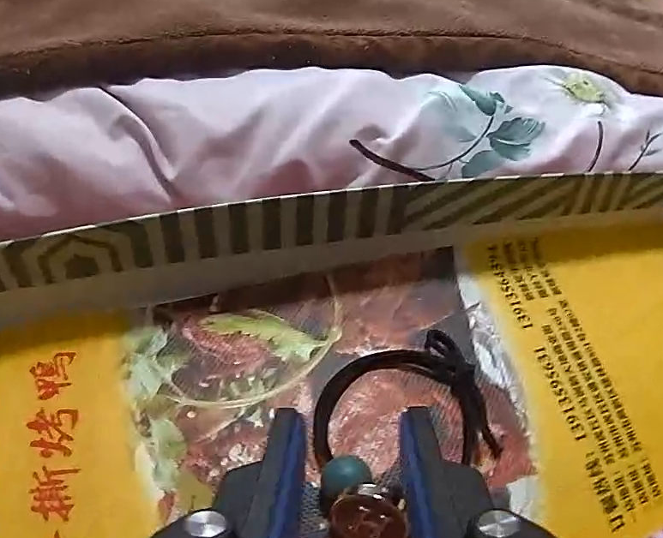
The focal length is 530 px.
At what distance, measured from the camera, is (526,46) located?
0.397m

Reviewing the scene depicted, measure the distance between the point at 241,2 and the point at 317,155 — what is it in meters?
0.181

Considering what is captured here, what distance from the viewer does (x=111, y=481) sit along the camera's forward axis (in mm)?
128

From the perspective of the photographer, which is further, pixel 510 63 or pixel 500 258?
pixel 510 63

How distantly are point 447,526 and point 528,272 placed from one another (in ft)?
0.422

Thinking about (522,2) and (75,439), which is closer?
(75,439)

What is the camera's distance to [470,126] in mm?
335

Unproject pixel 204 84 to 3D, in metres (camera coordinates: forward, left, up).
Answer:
(0.322, 0.083, 0.120)

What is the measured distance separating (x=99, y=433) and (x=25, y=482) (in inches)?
1.12

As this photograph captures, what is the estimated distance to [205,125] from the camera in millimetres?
306

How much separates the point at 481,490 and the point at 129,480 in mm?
94

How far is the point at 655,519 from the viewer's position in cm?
12.9

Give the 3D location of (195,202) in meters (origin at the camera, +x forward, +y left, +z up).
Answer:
(0.314, 0.084, 0.041)

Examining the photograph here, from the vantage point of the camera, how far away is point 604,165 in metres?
0.343

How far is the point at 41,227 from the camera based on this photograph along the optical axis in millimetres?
304

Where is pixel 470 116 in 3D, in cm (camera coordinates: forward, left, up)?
(33.6, -9.2, 10.3)

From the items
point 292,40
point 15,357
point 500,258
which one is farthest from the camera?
point 292,40

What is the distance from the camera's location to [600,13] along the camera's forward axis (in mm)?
542

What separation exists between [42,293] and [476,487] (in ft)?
0.448

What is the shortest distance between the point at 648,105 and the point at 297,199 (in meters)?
0.375

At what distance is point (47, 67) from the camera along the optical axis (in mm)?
312

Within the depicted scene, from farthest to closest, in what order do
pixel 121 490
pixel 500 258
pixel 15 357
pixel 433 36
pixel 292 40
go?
1. pixel 433 36
2. pixel 292 40
3. pixel 500 258
4. pixel 15 357
5. pixel 121 490

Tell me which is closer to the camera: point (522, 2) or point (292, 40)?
point (292, 40)
